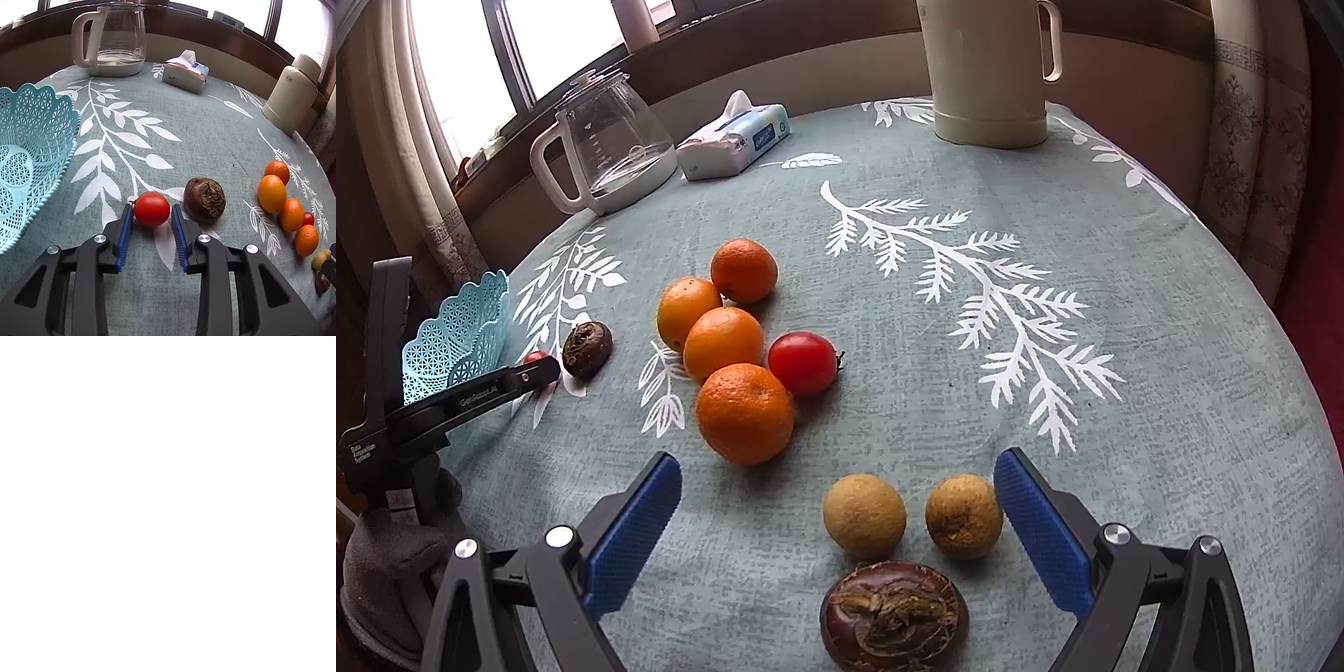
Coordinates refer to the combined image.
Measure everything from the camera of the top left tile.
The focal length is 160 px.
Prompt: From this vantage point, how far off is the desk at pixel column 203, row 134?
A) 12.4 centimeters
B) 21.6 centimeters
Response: B) 21.6 centimeters

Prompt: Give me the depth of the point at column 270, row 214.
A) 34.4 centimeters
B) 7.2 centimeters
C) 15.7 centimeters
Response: C) 15.7 centimeters

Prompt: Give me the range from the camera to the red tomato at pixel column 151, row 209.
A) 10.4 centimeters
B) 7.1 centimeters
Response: A) 10.4 centimeters

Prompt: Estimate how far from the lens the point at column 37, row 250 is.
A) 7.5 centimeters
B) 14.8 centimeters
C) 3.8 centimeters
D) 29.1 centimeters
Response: A) 7.5 centimeters

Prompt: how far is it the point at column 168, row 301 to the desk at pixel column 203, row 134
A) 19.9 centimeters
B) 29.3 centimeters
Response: A) 19.9 centimeters

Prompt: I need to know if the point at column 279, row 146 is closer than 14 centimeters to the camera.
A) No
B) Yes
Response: A) No

